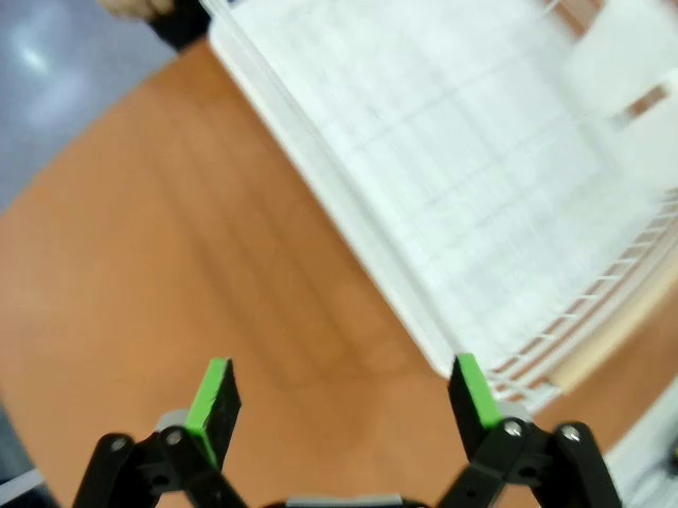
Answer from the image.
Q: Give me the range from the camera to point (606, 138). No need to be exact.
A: approx. 31 cm
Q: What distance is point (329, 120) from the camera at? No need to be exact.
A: approx. 33 cm
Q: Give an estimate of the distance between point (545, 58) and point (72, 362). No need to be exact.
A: approx. 58 cm
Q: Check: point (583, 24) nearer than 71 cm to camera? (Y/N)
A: Y
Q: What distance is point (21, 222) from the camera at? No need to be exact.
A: approx. 34 cm
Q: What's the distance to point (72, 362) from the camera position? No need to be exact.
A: approx. 31 cm
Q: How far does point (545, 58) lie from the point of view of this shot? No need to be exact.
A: approx. 33 cm
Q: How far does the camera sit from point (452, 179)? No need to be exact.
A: approx. 32 cm
